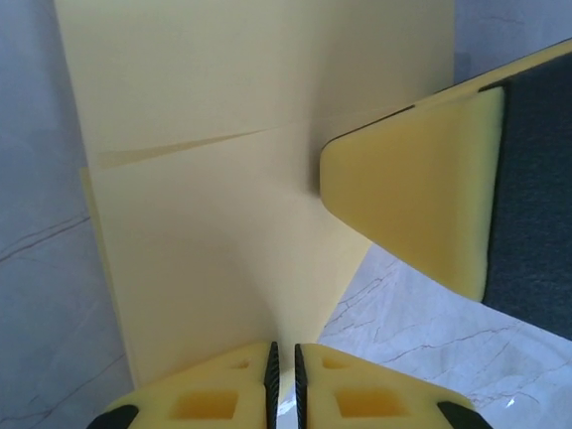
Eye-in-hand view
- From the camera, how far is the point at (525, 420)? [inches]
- 8in
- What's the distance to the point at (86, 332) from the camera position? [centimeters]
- 7cm
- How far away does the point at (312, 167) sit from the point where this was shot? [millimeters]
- 90mm
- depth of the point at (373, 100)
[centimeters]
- 10cm
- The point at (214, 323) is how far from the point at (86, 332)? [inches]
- 1in
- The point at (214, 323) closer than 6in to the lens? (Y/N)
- Y
